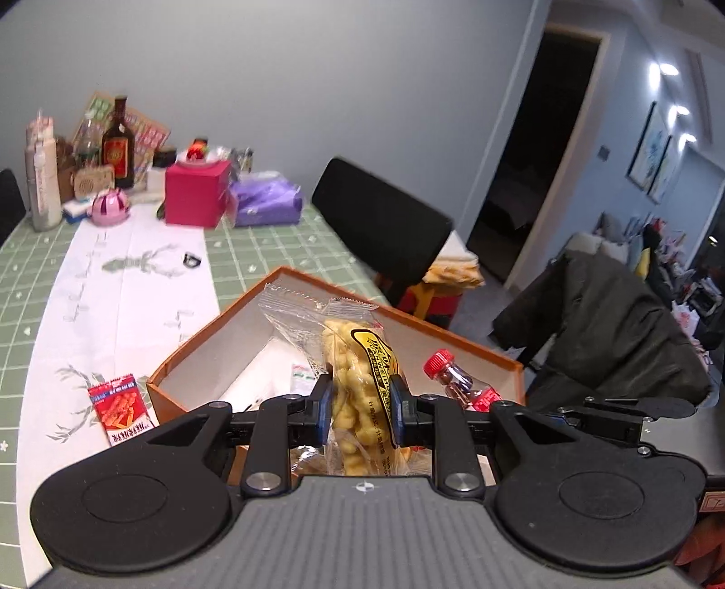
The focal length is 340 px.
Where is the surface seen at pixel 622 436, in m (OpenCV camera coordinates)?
(0.159, 0.082, 0.151)

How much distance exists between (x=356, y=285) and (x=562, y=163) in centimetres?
207.7

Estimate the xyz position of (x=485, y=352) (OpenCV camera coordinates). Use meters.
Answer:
(0.131, 0.054, 0.346)

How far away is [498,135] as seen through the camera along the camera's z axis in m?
1.208

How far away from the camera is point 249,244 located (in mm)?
618

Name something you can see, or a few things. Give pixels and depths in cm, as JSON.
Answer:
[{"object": "red snack sachet", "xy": [121, 408], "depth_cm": 27.7}]

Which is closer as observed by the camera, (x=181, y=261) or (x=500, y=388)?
(x=500, y=388)

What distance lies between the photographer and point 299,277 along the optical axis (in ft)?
1.234

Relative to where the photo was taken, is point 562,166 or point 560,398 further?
point 562,166

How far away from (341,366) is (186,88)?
0.900 m

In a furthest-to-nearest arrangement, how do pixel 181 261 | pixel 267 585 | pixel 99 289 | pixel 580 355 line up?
pixel 580 355 > pixel 181 261 > pixel 99 289 > pixel 267 585

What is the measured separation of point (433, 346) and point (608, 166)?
2523mm

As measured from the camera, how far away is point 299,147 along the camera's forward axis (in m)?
0.923

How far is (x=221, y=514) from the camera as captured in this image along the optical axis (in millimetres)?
47

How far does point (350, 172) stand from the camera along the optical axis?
806mm

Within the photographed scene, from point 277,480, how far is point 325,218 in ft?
2.707

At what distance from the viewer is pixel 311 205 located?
84.2 centimetres

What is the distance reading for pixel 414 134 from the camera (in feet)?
3.497
